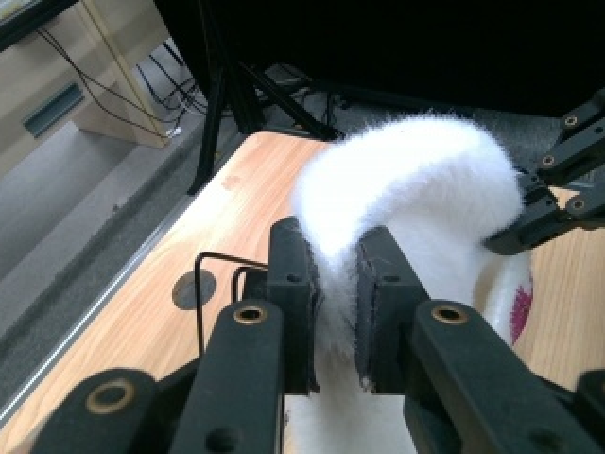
From the camera, how far is point (29, 171)? No need to be exact. -> Close to 1.7 m.
For this image, determine the depth of point (155, 258). No need to be exact. -> 0.5 m from the camera.
Tell me the distance between the camera and point (197, 48). No need to be exact. -> Roughly 1.3 m.
